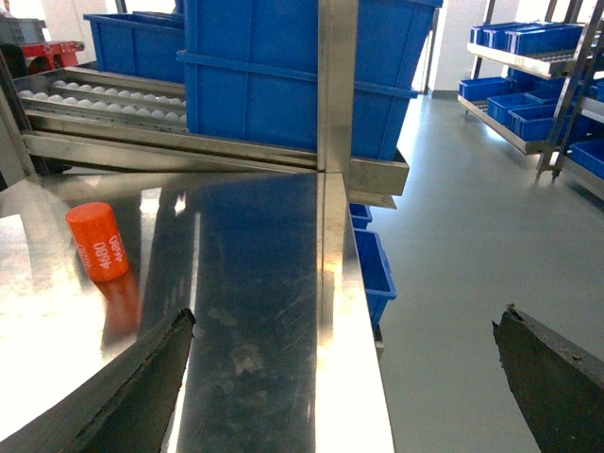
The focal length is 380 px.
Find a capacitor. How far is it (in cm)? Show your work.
Position in the image: (97, 242)
Edges: (85, 204), (112, 279)
Size in pixels = sqrt((112 - 85)^2 + (279 - 204)^2) = 80 px
Actual size: about 9.3 cm
Depth = focal length * actual size / size in pixels = 380 * 9.3 / 80 = 44.2 cm
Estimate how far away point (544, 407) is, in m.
0.082
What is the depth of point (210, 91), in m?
0.772
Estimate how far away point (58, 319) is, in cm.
38.9
